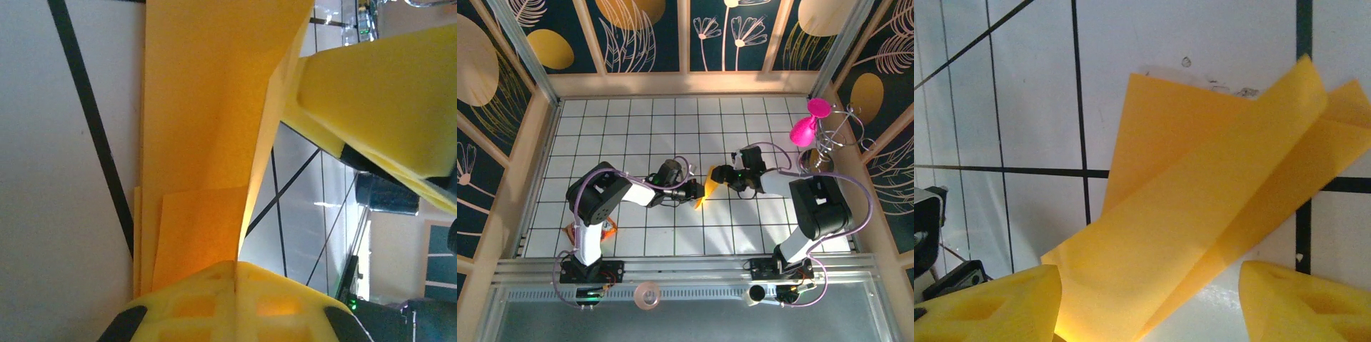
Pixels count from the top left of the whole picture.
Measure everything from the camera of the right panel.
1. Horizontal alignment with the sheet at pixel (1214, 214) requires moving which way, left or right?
Right.
